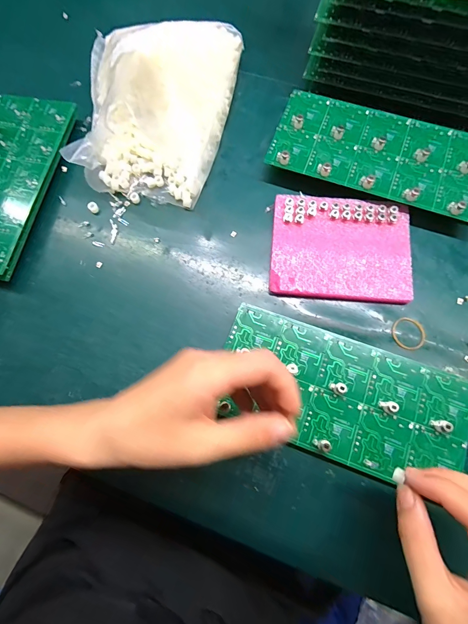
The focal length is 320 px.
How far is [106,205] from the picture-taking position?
0.361 m

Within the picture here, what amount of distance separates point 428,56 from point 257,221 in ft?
0.784

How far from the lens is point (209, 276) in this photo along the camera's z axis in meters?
0.333

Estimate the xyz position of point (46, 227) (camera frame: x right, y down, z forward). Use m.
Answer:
(-0.213, -0.096, 0.359)

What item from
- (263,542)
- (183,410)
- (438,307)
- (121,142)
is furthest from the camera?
(121,142)

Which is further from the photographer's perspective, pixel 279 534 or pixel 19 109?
pixel 19 109

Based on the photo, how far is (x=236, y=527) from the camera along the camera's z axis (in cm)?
26.1

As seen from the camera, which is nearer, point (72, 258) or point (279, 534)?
point (279, 534)

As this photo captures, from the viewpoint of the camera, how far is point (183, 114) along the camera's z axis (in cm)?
33.8

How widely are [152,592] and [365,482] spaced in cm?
26.0

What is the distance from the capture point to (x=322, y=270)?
1.046ft

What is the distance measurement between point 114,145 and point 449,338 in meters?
0.409

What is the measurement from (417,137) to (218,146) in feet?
0.725

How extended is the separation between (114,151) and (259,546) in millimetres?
416

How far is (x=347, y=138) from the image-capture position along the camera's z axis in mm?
347

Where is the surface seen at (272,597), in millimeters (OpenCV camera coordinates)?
(48, 356, 394)

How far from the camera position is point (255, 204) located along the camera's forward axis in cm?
35.5

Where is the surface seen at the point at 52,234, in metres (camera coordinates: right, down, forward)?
(-0.204, -0.087, 0.356)

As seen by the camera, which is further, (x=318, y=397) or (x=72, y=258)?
(x=72, y=258)

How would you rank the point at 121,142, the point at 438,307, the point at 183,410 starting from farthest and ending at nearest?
1. the point at 121,142
2. the point at 438,307
3. the point at 183,410

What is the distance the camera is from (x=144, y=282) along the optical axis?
1.093 ft

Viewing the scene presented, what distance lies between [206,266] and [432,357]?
0.238 meters

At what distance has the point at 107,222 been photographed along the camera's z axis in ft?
1.165
